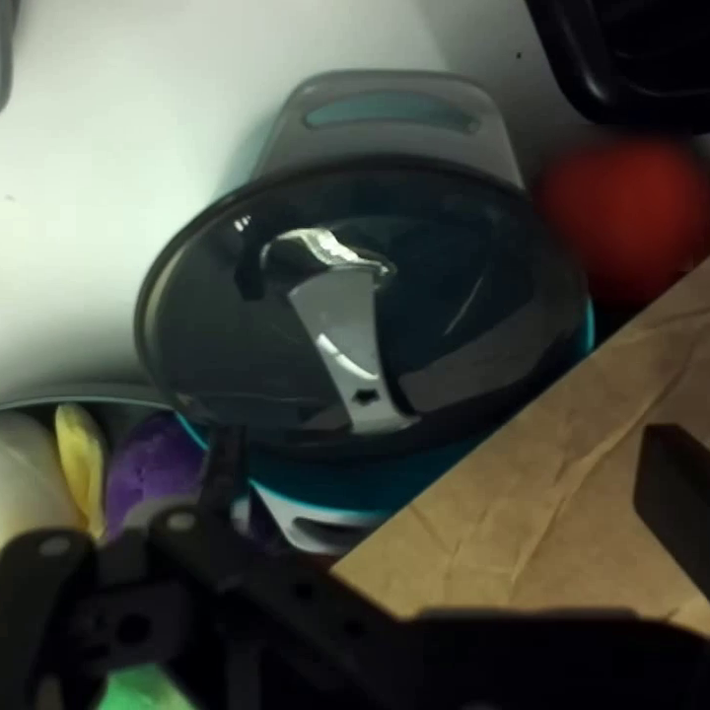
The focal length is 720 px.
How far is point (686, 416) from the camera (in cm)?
16.6
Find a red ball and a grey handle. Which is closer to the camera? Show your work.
Red ball: at (627, 193), depth: about 20.0 cm
Grey handle: at (474, 144), depth: about 15.0 cm
Comparison: 15.0 < 20.0
Closer to the camera: grey handle
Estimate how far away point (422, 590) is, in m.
0.202
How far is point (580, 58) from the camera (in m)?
0.191
